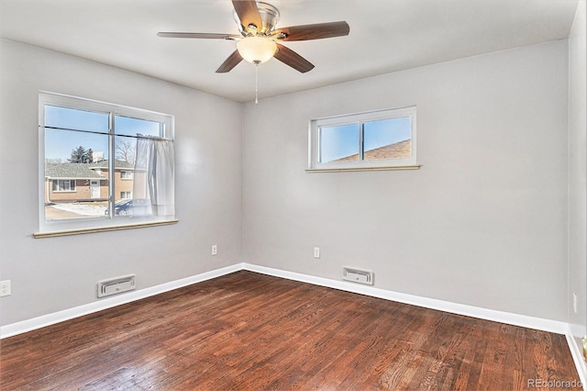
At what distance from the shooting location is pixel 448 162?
10.0 feet

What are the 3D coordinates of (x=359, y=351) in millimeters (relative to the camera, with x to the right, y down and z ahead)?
(479, 1119, 2361)

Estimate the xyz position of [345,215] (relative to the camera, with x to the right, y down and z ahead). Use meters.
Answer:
(0.59, 0.22, 3.73)

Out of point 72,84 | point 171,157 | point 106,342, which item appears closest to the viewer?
point 106,342

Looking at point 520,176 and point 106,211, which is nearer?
point 520,176

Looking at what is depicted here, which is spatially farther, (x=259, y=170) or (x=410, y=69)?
(x=259, y=170)

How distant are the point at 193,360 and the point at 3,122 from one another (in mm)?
2316

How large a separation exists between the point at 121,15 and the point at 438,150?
2.81 metres

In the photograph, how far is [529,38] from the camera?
8.34ft

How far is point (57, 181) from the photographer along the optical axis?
114 inches

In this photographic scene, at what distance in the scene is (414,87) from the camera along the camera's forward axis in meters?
3.25

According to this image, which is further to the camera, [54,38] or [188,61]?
[188,61]

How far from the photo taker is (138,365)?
7.09 feet

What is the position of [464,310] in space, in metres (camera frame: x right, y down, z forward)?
(1.56, 1.05, 2.99)

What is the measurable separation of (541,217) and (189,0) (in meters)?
3.05

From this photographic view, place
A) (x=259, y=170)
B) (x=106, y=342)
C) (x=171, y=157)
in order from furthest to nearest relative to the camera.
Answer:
(x=259, y=170) > (x=171, y=157) > (x=106, y=342)

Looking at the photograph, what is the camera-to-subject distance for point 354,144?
12.3 feet

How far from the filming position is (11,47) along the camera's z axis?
2561mm

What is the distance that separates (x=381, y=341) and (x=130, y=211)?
2.73m

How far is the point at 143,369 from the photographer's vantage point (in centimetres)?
211

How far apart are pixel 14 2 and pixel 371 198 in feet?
10.6

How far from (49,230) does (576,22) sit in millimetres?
4283

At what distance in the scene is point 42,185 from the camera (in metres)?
2.78
